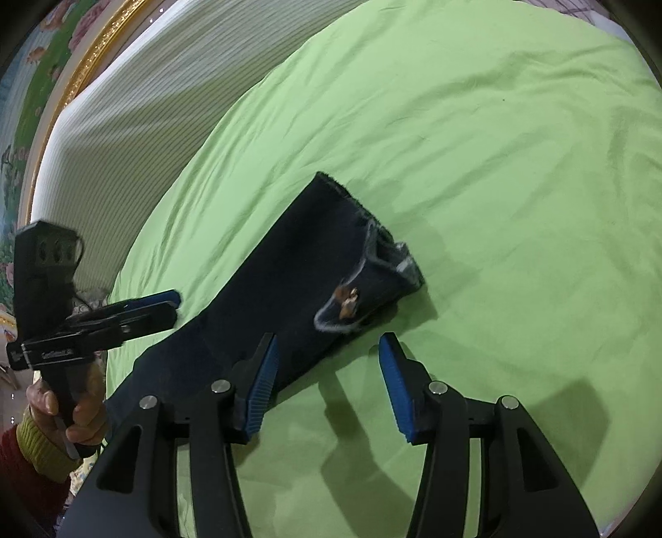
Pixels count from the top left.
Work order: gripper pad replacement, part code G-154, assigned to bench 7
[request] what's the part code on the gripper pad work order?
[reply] The part code is G-154.
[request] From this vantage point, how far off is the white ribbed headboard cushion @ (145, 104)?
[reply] about 28.9 centimetres
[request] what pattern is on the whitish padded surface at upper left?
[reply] Thin parallel lines
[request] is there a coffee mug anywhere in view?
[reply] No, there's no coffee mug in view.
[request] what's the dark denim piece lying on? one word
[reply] Bedsheet
